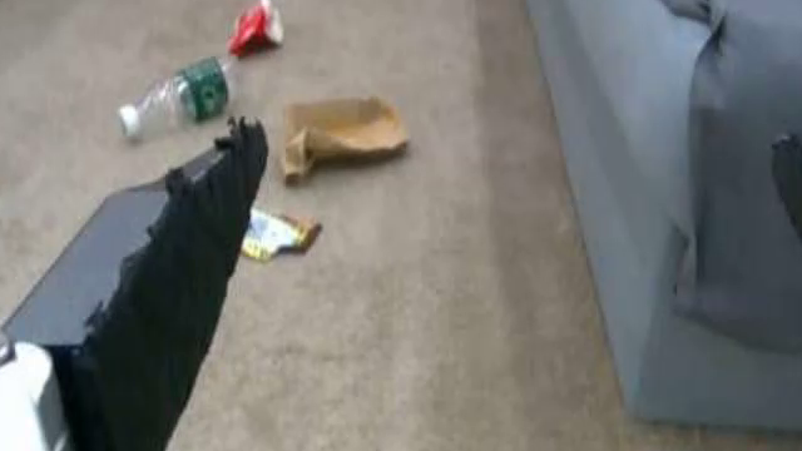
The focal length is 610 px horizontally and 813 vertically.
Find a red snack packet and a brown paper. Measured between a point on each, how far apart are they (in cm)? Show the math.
Red snack packet: at (260, 25), depth ≈ 109.6 cm
Brown paper: at (338, 129), depth ≈ 84.8 cm
Gap across the image ≈ 24.4 cm
Depth gap = 109.6 − 84.8 = 24.8 cm
Straight-line distance = √(gap across the image² + depth gap²) = √(24.4² + 24.8²) = 34.8 cm
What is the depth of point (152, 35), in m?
1.137
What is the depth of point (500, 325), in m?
0.679
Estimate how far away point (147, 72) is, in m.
1.029
